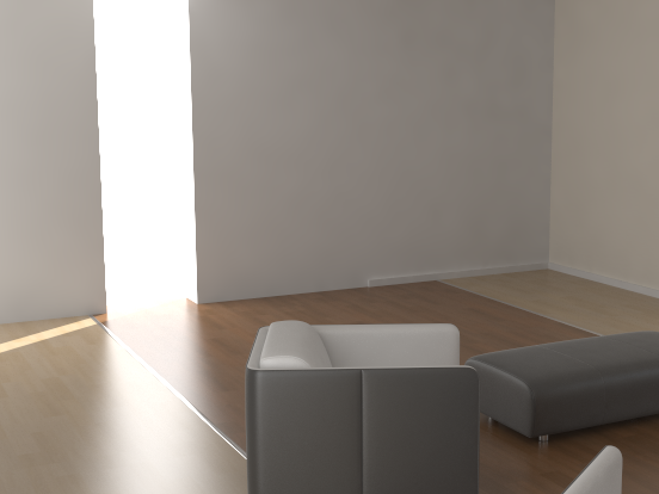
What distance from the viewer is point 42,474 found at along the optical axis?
490cm

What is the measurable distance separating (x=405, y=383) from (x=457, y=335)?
77 centimetres

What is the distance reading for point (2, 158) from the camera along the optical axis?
305 inches

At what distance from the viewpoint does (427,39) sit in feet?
29.5

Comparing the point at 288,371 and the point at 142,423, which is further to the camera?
the point at 142,423

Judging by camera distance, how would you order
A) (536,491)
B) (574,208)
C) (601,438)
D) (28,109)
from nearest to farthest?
(536,491), (601,438), (28,109), (574,208)

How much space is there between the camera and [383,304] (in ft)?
27.4

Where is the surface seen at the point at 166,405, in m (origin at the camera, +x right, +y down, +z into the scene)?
(-0.88, 0.86, 5.88)

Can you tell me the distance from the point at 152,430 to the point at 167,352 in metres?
1.56

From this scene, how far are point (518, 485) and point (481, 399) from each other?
2.77ft

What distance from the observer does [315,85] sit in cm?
863

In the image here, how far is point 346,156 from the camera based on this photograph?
8834 mm

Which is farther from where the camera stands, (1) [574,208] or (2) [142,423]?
(1) [574,208]

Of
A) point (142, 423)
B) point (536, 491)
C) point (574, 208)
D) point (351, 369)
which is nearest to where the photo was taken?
point (351, 369)

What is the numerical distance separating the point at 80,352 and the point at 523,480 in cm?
345

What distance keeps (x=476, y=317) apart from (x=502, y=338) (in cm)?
64

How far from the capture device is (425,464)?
4.15 m

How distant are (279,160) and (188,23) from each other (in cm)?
128

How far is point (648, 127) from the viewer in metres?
8.44

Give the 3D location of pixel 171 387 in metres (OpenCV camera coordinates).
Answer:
(-0.91, 0.81, 6.21)

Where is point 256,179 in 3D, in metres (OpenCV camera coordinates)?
(-0.58, -0.54, 8.53)

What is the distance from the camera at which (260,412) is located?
13.5 feet

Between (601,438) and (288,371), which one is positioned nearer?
(288,371)
